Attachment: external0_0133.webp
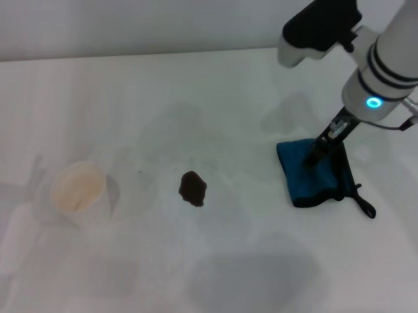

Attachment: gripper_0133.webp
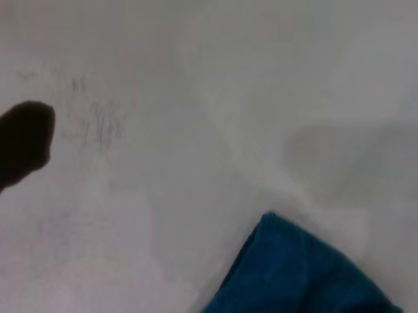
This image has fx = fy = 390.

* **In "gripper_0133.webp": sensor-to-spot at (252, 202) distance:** 25.1 cm
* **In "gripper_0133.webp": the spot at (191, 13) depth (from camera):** 25.3 cm
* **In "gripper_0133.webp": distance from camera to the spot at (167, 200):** 25.1 cm
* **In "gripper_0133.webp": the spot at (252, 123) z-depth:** 25.2 cm
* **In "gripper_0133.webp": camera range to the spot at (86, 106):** 25.2 cm
